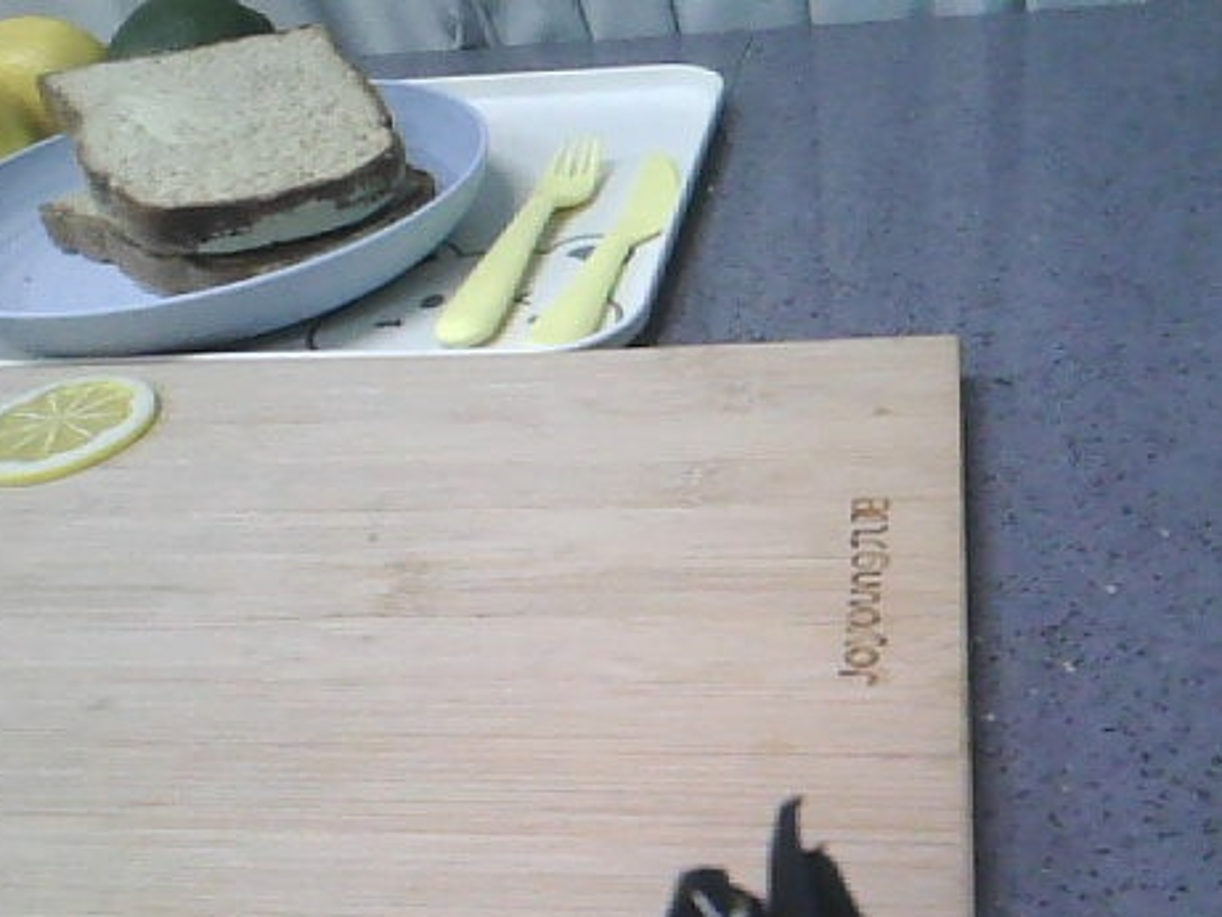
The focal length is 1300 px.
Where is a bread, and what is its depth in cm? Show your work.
Pixel: (247, 144)
Endpoints: (84, 172), (389, 118)
Apparent span = √((389 - 84)² + (172 - 118)²) = 310 px
Actual span ≈ 10.8 cm
Distance = focal length · actual span / apparent span = 1300 · 10.8 / 310 = 45.3 cm
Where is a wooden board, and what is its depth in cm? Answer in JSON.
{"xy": [330, 722], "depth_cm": 30.2}
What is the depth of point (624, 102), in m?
0.62
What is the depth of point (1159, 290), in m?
0.44
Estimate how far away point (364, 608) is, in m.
0.33
